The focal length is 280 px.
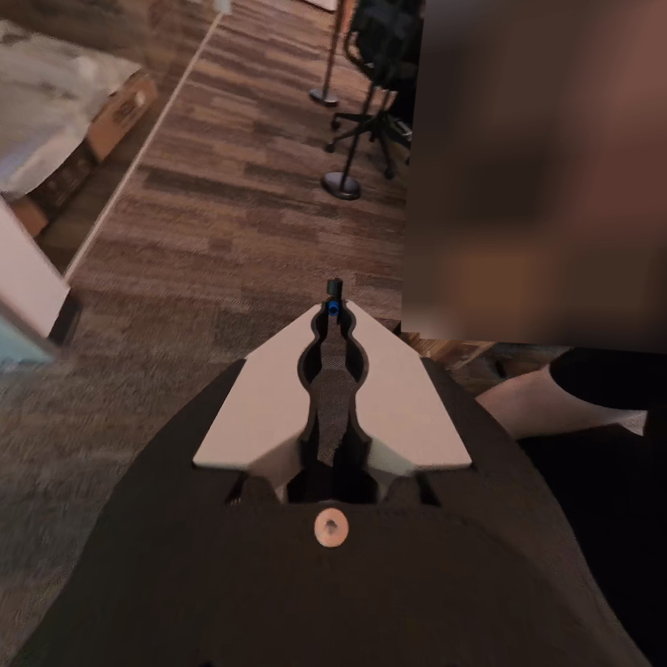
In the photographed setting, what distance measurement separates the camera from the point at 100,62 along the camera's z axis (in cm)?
126.8

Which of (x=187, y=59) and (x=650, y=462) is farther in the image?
(x=187, y=59)

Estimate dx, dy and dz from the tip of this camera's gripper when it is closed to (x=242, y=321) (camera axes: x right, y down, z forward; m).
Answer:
(-0.326, -0.029, 0.853)

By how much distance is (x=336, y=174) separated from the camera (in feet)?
5.489

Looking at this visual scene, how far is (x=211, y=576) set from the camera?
0.044 meters

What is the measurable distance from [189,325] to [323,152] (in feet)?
5.086

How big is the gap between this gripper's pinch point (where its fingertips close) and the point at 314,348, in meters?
0.055

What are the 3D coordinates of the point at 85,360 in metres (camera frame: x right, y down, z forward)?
(-0.706, 0.077, 0.797)

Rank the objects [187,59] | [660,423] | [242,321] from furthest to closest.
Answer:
[187,59] > [242,321] > [660,423]

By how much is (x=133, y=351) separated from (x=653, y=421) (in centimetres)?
107.8

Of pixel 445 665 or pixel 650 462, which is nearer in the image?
pixel 445 665

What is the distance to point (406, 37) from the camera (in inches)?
53.81

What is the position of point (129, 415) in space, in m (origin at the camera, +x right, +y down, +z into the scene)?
(-0.552, 0.222, 0.756)

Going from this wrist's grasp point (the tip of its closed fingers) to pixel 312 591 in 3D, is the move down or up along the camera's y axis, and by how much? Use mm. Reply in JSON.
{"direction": "down", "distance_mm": 54}

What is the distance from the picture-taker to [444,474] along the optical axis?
62 millimetres

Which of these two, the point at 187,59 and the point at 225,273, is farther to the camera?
the point at 187,59

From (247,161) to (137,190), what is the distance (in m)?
0.613

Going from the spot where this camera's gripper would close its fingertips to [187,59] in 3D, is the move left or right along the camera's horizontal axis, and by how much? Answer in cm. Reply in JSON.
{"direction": "left", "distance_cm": 101.5}

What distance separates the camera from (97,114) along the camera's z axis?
1070mm

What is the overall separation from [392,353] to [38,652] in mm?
93

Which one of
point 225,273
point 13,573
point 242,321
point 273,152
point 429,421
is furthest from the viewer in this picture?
point 273,152

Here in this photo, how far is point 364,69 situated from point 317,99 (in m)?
0.834

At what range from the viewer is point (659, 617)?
22.2 centimetres

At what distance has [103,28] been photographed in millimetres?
1352

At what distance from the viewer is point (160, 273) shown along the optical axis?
1.015 metres

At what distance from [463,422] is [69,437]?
95.9 centimetres

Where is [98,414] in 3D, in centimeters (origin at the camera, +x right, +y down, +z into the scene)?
(-62.1, 21.3, 73.8)
